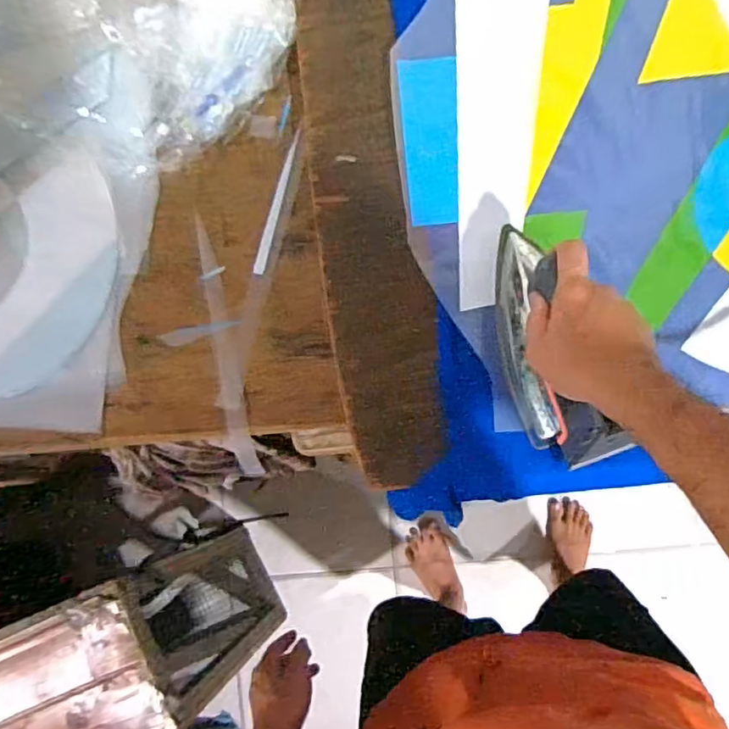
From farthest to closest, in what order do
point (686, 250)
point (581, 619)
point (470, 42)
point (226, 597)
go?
1. point (226, 597)
2. point (581, 619)
3. point (470, 42)
4. point (686, 250)

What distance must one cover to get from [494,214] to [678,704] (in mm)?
463

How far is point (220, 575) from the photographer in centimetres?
127.0

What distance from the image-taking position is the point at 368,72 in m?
0.611

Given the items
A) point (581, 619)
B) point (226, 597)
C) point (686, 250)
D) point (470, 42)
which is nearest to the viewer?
point (686, 250)

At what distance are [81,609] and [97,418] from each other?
374 millimetres

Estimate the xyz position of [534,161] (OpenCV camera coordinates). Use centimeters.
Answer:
(16.8, -18.9, 57.7)

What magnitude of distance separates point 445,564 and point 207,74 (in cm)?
102.9

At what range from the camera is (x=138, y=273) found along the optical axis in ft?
2.096

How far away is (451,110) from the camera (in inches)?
23.26

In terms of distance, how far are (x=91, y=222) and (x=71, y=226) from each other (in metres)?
0.022

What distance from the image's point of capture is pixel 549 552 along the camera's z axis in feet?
4.079

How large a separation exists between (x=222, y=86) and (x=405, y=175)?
0.221m

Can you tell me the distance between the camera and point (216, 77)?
0.659 m

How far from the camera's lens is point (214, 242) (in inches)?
25.05

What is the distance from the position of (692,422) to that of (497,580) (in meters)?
1.049

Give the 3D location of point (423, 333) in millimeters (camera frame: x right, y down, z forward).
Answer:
(60, -24, 564)

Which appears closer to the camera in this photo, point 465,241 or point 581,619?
point 465,241

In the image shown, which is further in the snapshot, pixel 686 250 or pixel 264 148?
pixel 264 148

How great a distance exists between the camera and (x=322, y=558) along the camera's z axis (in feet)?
4.403

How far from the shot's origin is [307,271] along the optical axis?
1.970 feet

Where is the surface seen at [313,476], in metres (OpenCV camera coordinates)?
(-0.116, 0.281, 1.371)

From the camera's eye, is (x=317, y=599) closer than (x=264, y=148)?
No
